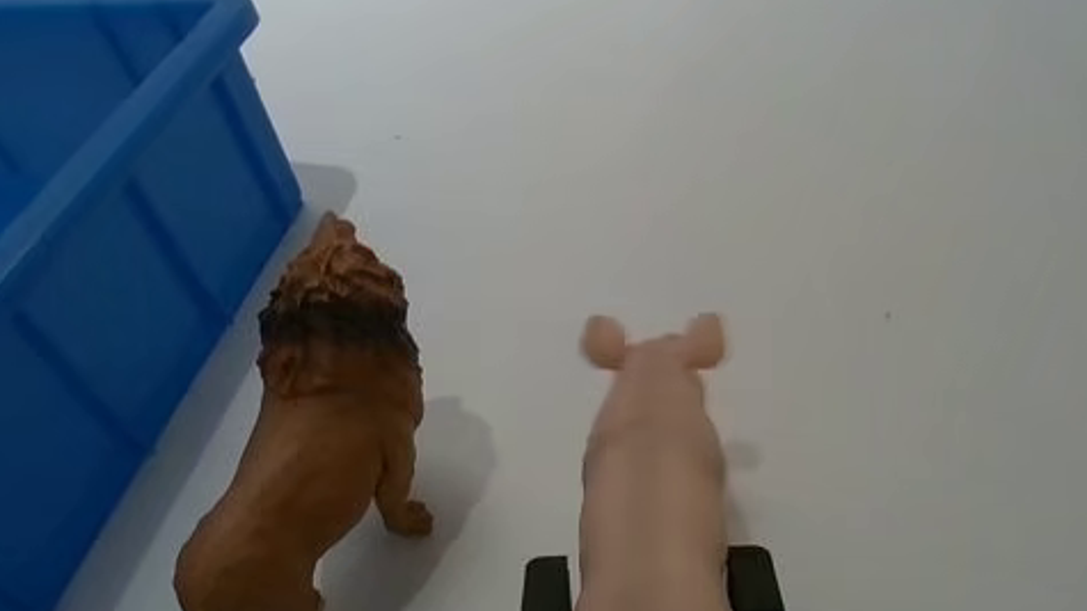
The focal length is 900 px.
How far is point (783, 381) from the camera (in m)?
0.238
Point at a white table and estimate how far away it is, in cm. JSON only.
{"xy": [1042, 149], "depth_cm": 28.5}
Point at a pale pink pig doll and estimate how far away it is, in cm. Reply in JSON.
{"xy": [655, 532], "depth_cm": 16.2}
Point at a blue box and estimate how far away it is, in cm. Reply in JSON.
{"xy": [33, 328], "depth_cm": 19.7}
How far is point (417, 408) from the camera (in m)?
0.197
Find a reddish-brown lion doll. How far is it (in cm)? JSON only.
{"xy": [321, 470], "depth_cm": 17.6}
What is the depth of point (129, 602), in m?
0.214
